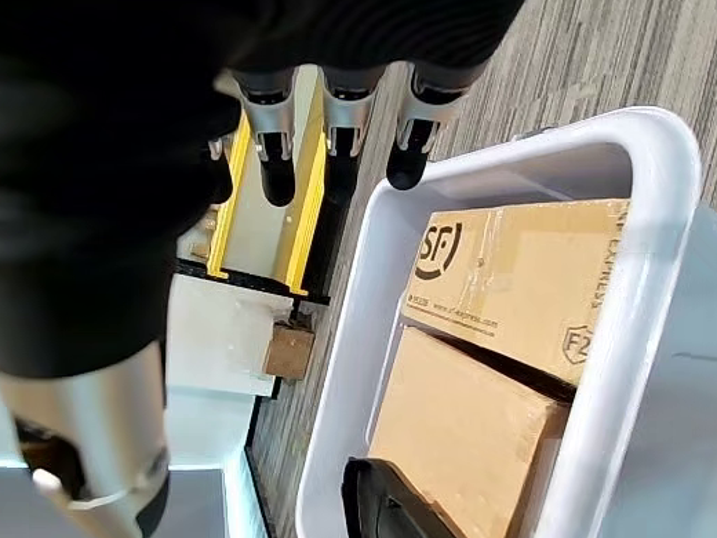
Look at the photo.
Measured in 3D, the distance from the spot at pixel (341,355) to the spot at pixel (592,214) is 0.28 m.
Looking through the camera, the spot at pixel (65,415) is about 0.06 m away.
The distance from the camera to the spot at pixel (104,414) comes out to 0.06 m.
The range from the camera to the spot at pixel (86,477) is 0.07 m.
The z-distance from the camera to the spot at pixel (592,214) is 0.23 m.
